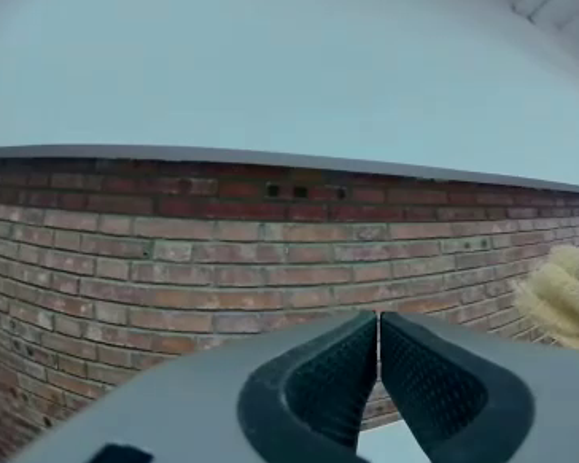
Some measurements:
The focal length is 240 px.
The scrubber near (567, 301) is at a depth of 10 cm.
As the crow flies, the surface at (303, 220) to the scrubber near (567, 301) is 60 cm.
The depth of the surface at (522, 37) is 67 cm.
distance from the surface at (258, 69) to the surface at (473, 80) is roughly 78 cm
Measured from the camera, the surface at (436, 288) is 65 cm away.
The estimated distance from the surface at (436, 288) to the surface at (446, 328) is 70 cm.
